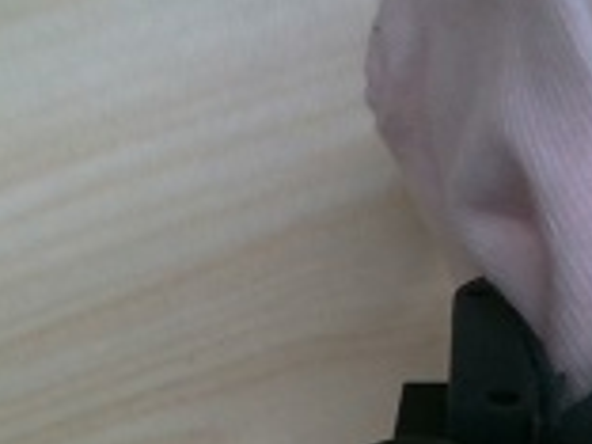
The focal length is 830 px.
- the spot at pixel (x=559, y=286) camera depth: 9.0 cm
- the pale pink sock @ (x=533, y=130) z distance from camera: 9.0 cm
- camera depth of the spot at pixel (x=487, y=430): 7.7 cm
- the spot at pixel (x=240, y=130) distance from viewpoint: 16.7 cm
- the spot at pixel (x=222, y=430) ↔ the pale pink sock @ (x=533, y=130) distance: 9.8 cm
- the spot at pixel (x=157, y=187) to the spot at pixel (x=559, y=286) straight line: 9.7 cm
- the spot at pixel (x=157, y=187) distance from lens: 16.9 cm
